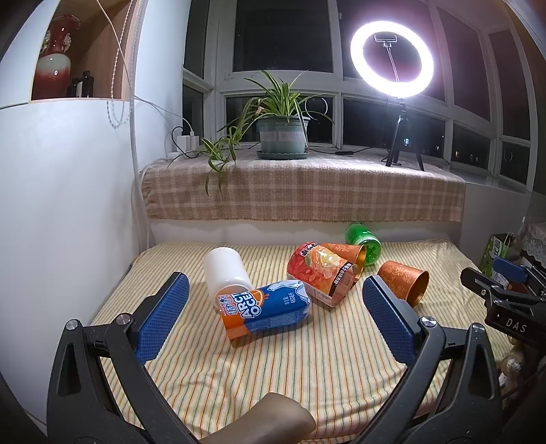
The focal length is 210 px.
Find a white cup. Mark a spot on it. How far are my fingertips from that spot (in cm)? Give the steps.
Where the fingertips would meet: at (273, 271), depth ≈ 13.1 cm
White cup: at (225, 270), depth ≈ 31.3 cm
Ahead = object depth - fingertip depth = 31.3 - 13.1 = 18.2 cm
Right of the fingertips ≈ -7.4 cm
Down from the fingertips ≈ 4.9 cm
Total distance = √(ahead² + right² + down²) = √(18.2² + (-7.4)² + 4.9²) = 20.2 cm
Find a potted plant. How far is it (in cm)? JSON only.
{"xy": [282, 135], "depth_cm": 51.8}
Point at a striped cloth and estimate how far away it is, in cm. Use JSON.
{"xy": [273, 362], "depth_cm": 22.4}
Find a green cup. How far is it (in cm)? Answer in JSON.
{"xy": [363, 239], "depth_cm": 40.3}
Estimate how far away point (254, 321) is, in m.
0.246
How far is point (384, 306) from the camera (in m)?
0.078
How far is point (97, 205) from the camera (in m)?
0.331
